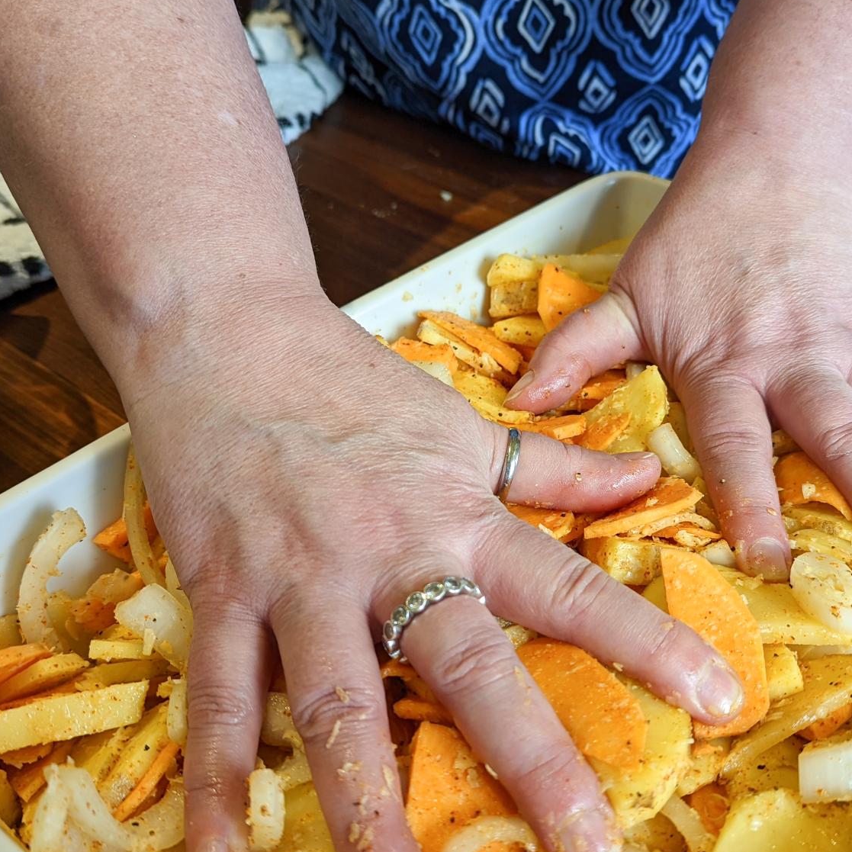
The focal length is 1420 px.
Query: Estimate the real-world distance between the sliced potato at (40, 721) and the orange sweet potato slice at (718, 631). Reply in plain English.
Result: The direct distance between the sliced potato at (40, 721) and the orange sweet potato slice at (718, 631) works out to 15.2 centimeters.
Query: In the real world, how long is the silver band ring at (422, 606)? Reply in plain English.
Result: The overall length of the silver band ring at (422, 606) works out to 2.2 centimeters.
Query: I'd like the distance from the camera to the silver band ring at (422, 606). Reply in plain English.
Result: The range from the camera to the silver band ring at (422, 606) is 30.2 centimeters.
